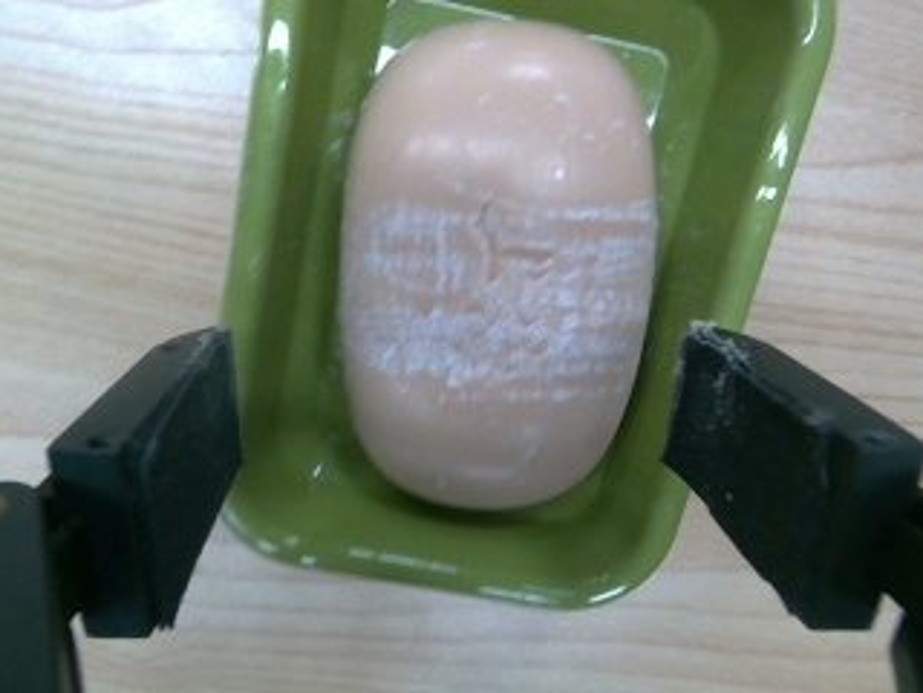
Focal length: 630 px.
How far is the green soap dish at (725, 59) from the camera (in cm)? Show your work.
True size ≈ 9.1 cm
Edges: (235, 240), (744, 310)
Size in pixels = √((744 - 235)² + (310 - 240)²) = 514 px
Distance from the camera = focal length × true size / size in pixels = 630 × 9.1 / 514 = 11.2 cm
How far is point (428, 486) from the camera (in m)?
0.117
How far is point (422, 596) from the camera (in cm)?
15.8
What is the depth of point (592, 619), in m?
0.164
